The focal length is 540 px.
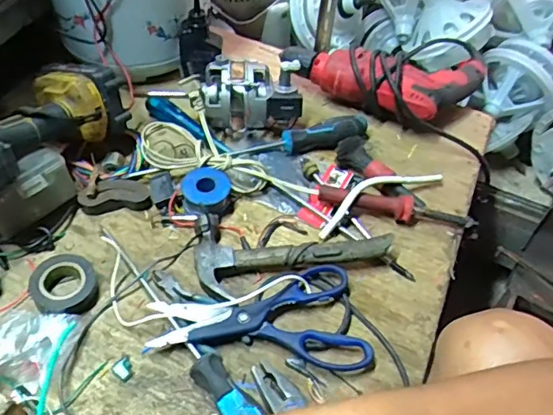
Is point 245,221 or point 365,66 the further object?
point 365,66

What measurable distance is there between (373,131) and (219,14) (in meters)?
0.36

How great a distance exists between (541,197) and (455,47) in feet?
0.88

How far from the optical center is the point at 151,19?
665 mm

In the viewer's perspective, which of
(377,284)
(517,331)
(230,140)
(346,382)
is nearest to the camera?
(517,331)

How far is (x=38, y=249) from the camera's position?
55.4cm

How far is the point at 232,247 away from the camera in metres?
0.57

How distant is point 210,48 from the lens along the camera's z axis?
2.266 ft

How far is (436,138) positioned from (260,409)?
410 millimetres

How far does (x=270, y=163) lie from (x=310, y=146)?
2.38 inches

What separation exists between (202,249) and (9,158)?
0.656 feet

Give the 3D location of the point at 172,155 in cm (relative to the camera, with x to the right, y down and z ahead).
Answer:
(-12.5, -6.3, 65.0)

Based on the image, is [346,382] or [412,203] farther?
[412,203]

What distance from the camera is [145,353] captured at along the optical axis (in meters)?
0.49

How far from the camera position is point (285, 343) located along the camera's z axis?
49.7 centimetres

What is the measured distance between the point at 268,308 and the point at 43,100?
0.35 m

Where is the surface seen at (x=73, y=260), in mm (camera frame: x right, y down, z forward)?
(-200, 52, 527)

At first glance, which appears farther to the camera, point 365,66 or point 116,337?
point 365,66

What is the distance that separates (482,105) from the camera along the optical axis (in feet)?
2.82

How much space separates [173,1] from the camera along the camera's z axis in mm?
670

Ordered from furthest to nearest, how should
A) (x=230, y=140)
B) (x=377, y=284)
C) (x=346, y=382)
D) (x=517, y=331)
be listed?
(x=230, y=140) > (x=377, y=284) > (x=346, y=382) > (x=517, y=331)

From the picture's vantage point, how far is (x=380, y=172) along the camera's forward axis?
0.63m

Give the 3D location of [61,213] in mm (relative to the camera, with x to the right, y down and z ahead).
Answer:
(-232, 6, 579)
